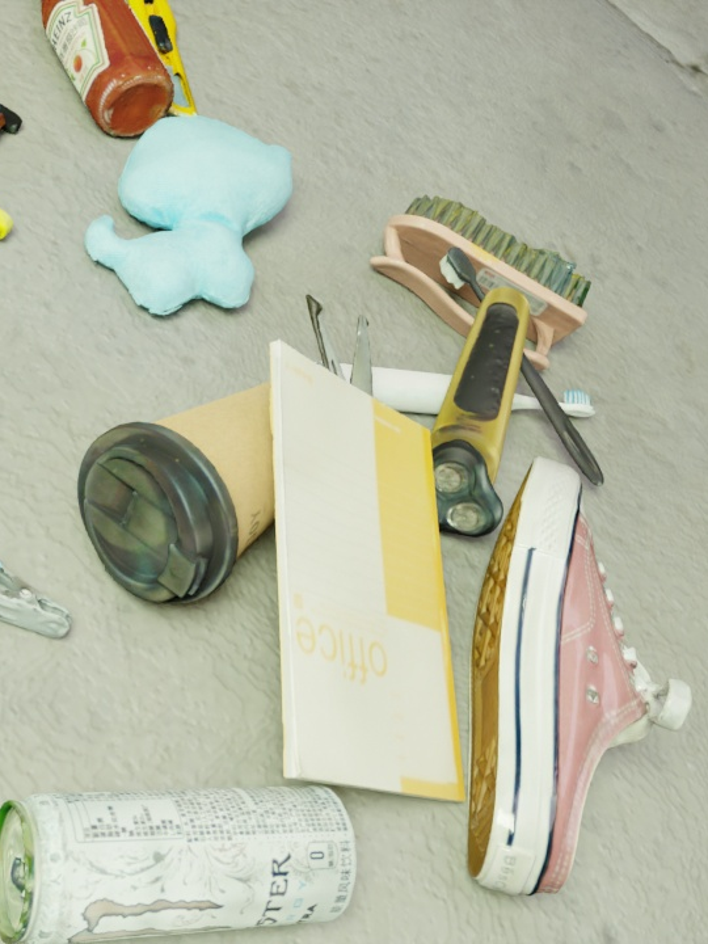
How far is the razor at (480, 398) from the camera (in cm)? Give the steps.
Edge pixels: (497, 288), (463, 535)
Real size parallel to the image plane ≈ 15.0 cm
Size in pixels = sqrt((497 - 463)^2 + (535 - 288)^2) = 249 px
Focal length ≈ 1200 px
Distance from the camera = focal length * real size / size in pixels = 1200 * 15.0 / 249 = 72.3 cm
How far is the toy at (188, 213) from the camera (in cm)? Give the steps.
Edge pixels: (229, 124), (149, 313)
Real size parallel to the image plane ≈ 12.9 cm
Size in pixels = sqrt((229 - 149)^2 + (313 - 124)^2) = 205 px
Distance from the camera = focal length * real size / size in pixels = 1200 * 12.9 / 205 = 75.5 cm
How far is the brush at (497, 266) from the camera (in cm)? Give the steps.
Edge pixels: (386, 226), (578, 329)
Real size parallel to the image plane ≈ 14.9 cm
Size in pixels = sqrt((578 - 386)^2 + (329 - 226)^2) = 218 px
Distance from the camera = focal length * real size / size in pixels = 1200 * 14.9 / 218 = 82.0 cm
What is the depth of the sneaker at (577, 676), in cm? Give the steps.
Edge pixels: (544, 457), (533, 894)
Real size parallel to the image plane ≈ 22.6 cm
Size in pixels = sqrt((544 - 533)^2 + (894 - 457)^2) = 437 px
Distance from the camera = focal length * real size / size in pixels = 1200 * 22.6 / 437 = 62.1 cm
